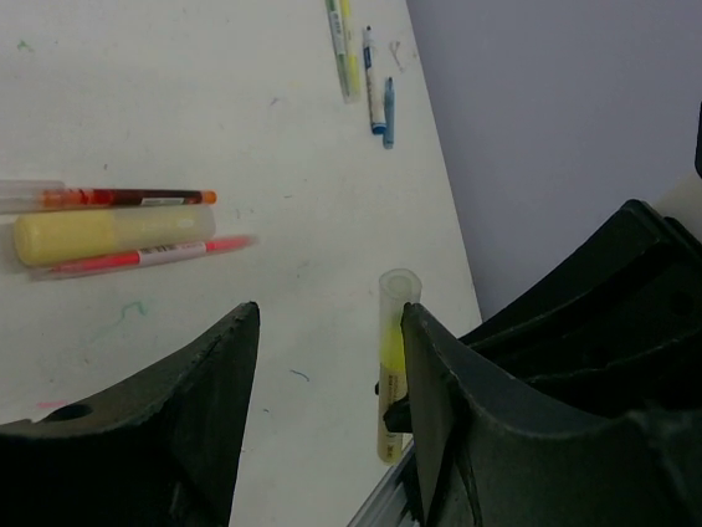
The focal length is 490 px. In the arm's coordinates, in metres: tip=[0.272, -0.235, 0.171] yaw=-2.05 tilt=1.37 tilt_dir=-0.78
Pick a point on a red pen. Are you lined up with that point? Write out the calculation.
Red pen: at (119, 195)
Going straight down, the gripper lands at: (63, 350)
Offset right in the picture ≈ 0.009 m
Offset up in the picture ≈ 0.085 m
Picture right, in the arm's axes = (cos(yaw), sin(yaw)) = (cos(-2.05), sin(-2.05)) = (-0.461, -0.887)
Picture up, in the arm's axes = (-sin(yaw), cos(yaw)) = (0.887, -0.461)
Move = offset right * picture right + offset up * picture up = 0.009 * (-0.461, -0.887) + 0.085 * (0.887, -0.461) = (0.071, -0.047) m
New position = tip + move = (0.272, -0.235) + (0.071, -0.047) = (0.343, -0.282) m
Distance to move = sqrt(0.071^2 + (-0.047)^2) = 0.085 m
Lined up (within 0.02 m)? 0.085 >= 0.02, so no
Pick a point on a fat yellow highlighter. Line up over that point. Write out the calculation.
Fat yellow highlighter: at (114, 233)
Going straight down, the gripper lands at: (63, 350)
Offset right in the picture ≈ 0.005 m
Offset up in the picture ≈ 0.059 m
Picture right, in the arm's axes = (cos(yaw), sin(yaw)) = (cos(-2.05), sin(-2.05)) = (-0.461, -0.887)
Picture up, in the arm's axes = (-sin(yaw), cos(yaw)) = (0.887, -0.461)
Move = offset right * picture right + offset up * picture up = 0.005 * (-0.461, -0.887) + 0.059 * (0.887, -0.461) = (0.050, -0.032) m
New position = tip + move = (0.272, -0.235) + (0.050, -0.032) = (0.322, -0.267) m
Distance to move = sqrt(0.050^2 + (-0.032)^2) = 0.059 m
Lined up before the move (within 0.02 m)? 0.059 >= 0.02, so no
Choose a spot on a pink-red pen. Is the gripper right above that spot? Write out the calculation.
Pink-red pen: at (145, 256)
Going straight down, the gripper lands at: (63, 350)
Offset right in the picture ≈ 0.030 m
Offset up in the picture ≈ 0.055 m
Picture right, in the arm's axes = (cos(yaw), sin(yaw)) = (cos(-2.05), sin(-2.05)) = (-0.461, -0.887)
Picture up, in the arm's axes = (-sin(yaw), cos(yaw)) = (0.887, -0.461)
Move = offset right * picture right + offset up * picture up = 0.030 * (-0.461, -0.887) + 0.055 * (0.887, -0.461) = (0.035, -0.052) m
New position = tip + move = (0.272, -0.235) + (0.035, -0.052) = (0.307, -0.287) m
Distance to move = sqrt(0.035^2 + (-0.052)^2) = 0.063 m
Lined up (within 0.02 m)? 0.063 >= 0.02, so no
